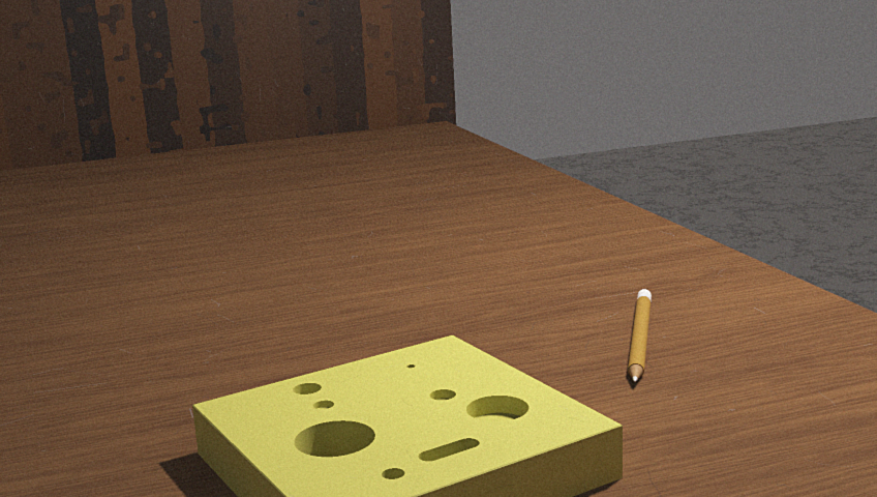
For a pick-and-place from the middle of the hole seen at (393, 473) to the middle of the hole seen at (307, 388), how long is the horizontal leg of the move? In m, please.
Approx. 0.098 m.
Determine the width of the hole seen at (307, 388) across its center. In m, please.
Approx. 0.013 m.
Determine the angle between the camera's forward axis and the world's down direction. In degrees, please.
Approx. 74 degrees.
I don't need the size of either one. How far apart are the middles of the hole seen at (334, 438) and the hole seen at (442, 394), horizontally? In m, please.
Approx. 0.060 m.
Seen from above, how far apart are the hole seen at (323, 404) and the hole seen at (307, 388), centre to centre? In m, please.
Approx. 0.022 m.
